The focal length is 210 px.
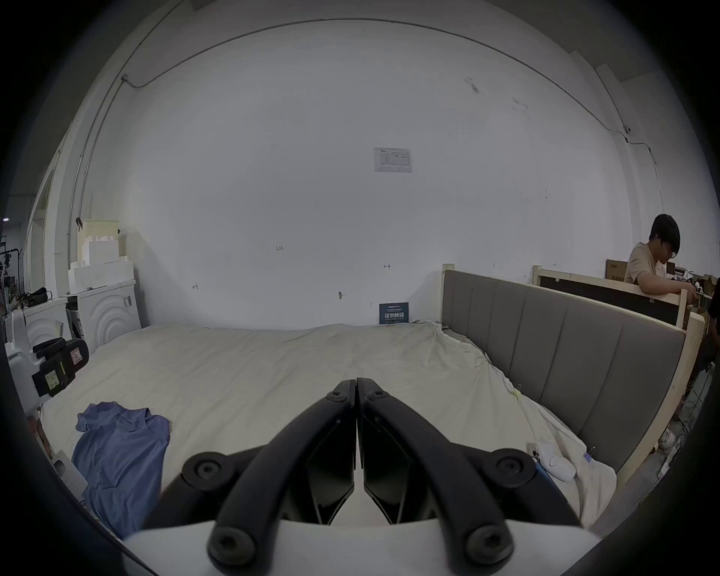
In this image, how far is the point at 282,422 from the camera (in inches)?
17.47

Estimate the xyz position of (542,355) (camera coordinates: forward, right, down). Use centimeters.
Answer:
(40.4, 47.3, 17.4)

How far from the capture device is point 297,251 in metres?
1.154

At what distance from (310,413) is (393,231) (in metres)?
1.177

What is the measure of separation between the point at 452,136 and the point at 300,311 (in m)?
1.487

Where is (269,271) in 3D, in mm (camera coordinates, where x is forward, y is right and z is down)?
(1159, -529, -97)

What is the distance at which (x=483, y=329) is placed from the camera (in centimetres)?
71.2

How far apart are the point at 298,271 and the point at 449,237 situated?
91.7 centimetres

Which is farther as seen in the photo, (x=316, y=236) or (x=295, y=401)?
(x=316, y=236)

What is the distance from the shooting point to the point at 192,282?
1131 mm

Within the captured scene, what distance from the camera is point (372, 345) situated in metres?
0.896

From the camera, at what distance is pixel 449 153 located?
1105 millimetres

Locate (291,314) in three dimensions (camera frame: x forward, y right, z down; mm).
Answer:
(1203, -402, 154)

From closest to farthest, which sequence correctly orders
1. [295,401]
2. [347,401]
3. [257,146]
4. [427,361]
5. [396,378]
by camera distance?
[347,401] → [295,401] → [396,378] → [427,361] → [257,146]

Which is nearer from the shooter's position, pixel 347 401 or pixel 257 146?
pixel 347 401

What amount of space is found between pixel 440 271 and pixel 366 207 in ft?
1.876

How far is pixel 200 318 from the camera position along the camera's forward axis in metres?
1.167

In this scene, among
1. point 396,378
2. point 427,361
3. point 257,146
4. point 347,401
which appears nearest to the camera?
point 347,401

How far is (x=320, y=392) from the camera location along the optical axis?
0.577m

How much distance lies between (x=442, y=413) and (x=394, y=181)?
1.147 meters

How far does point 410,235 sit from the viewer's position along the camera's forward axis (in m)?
1.179

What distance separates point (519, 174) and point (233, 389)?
205.7 centimetres

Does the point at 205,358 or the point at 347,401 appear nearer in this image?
the point at 347,401
